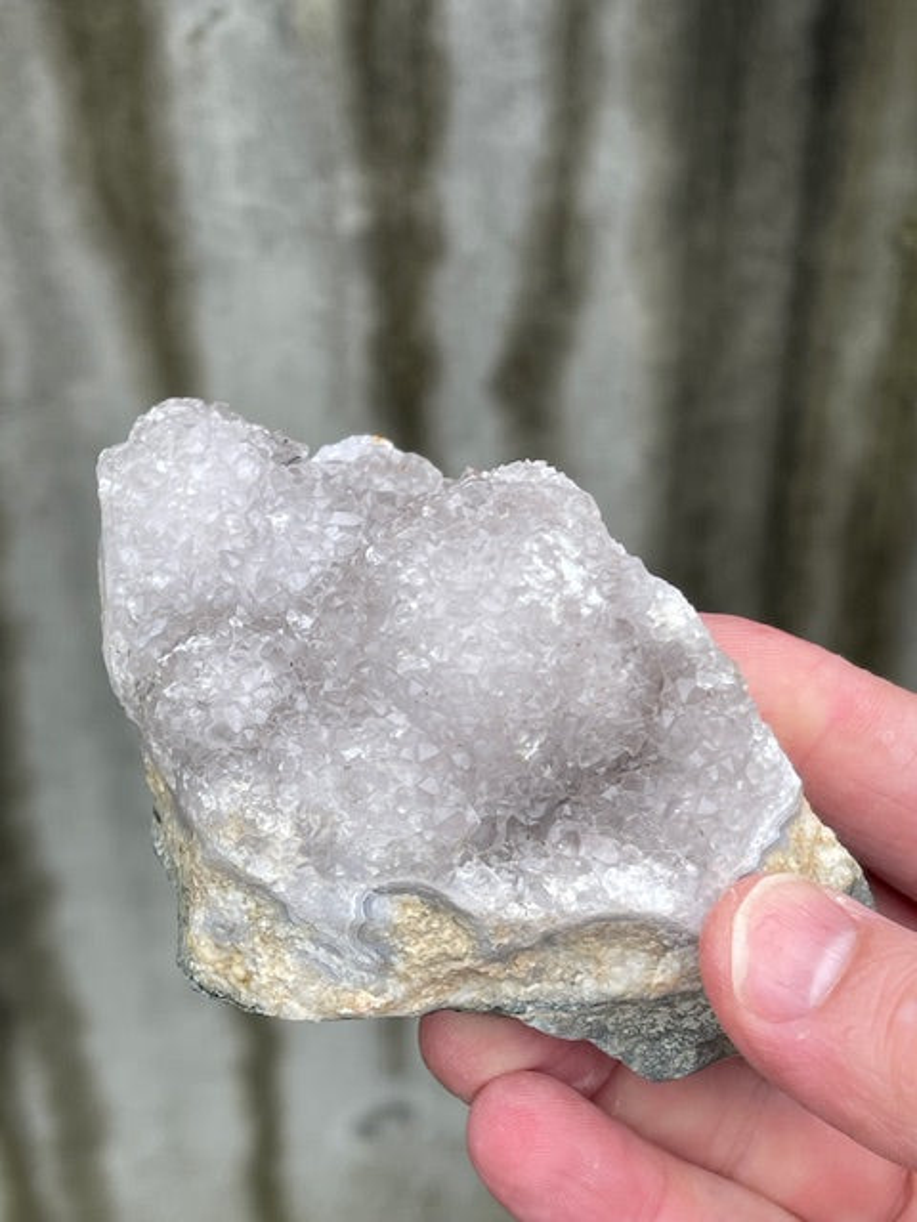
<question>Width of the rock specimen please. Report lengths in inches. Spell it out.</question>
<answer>Three inches.</answer>
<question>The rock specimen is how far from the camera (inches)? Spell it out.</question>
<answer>Nine inches.</answer>
